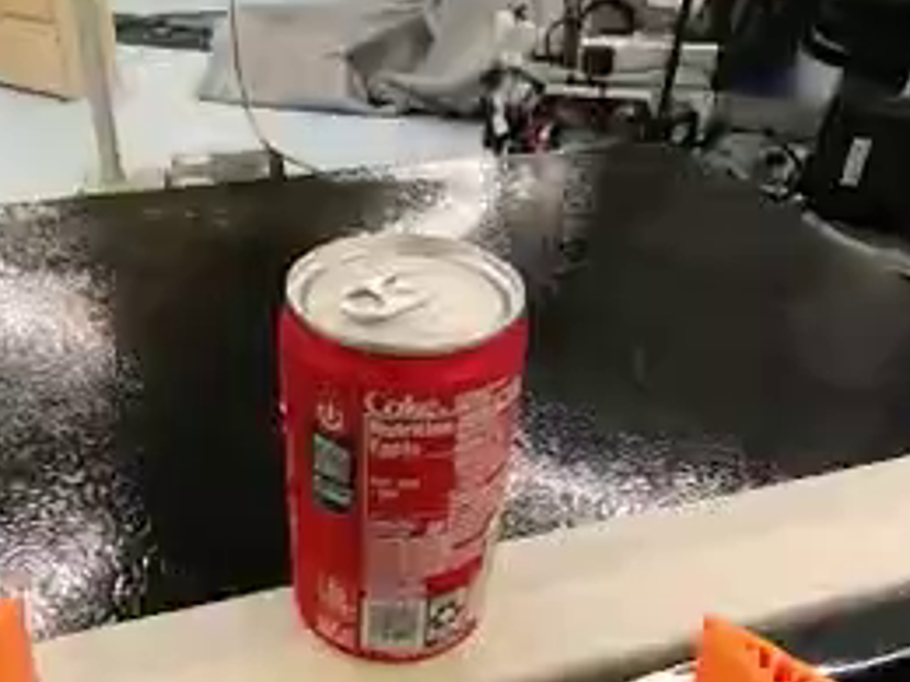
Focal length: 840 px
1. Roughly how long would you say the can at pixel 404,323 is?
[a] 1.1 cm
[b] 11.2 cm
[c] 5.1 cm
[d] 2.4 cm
[b]
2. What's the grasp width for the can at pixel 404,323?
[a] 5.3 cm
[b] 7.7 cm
[a]
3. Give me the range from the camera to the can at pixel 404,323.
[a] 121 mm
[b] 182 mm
[b]
